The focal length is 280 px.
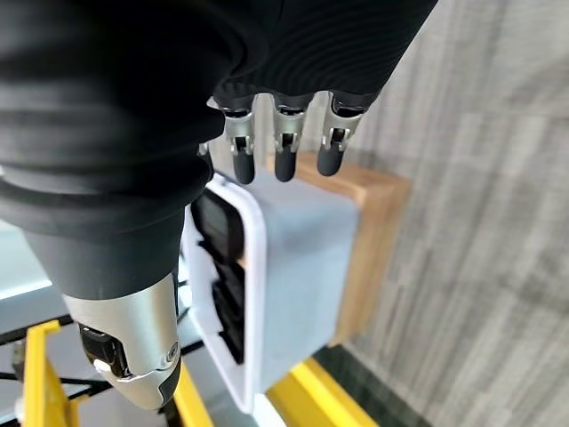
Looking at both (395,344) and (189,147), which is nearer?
(189,147)

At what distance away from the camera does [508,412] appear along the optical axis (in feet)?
1.815

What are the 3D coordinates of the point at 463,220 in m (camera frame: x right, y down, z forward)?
(0.358, -0.013, 0.525)

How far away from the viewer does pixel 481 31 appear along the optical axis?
425 mm

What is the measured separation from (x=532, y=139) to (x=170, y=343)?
0.564 metres

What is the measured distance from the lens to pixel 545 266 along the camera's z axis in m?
0.451

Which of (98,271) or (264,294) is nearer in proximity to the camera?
(98,271)

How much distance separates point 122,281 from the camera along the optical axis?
6.7cm

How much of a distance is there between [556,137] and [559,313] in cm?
28.1

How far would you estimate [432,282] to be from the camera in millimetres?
607

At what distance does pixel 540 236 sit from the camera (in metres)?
0.446

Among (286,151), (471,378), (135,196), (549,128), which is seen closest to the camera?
(135,196)

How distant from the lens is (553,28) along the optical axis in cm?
36.3

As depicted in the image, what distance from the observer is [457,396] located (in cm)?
63.4

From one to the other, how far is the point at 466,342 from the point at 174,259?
2.311 ft

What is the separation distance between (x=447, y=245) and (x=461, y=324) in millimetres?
171

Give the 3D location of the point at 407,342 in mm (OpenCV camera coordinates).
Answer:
(340, 288, 702)
